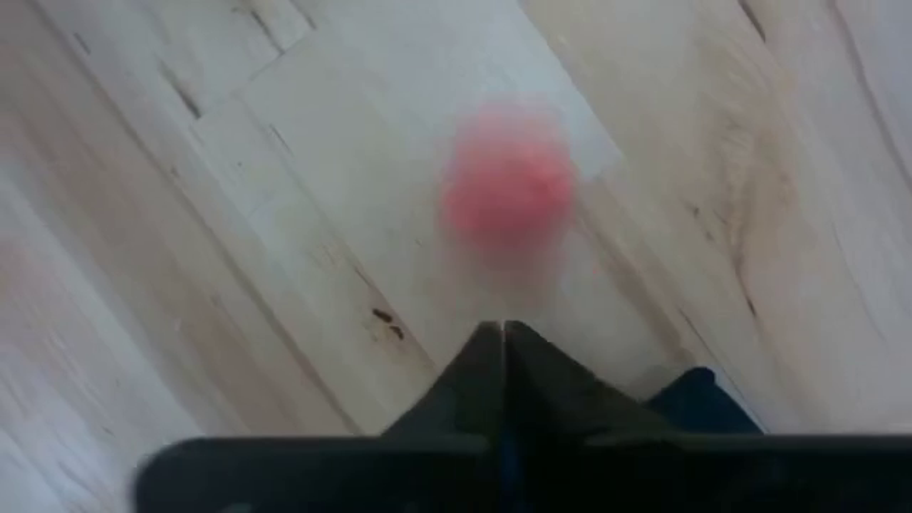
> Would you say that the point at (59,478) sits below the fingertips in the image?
Yes.
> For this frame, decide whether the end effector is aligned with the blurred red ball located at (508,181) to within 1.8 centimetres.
No
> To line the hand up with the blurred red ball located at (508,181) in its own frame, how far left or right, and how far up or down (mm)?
It's 2 millimetres to the right and 33 millimetres up in the gripper's frame.
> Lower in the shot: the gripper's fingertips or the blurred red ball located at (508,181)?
The gripper's fingertips are lower in the shot.
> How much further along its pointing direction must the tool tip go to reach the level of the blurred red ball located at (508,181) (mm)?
About 21 millimetres along the axis.
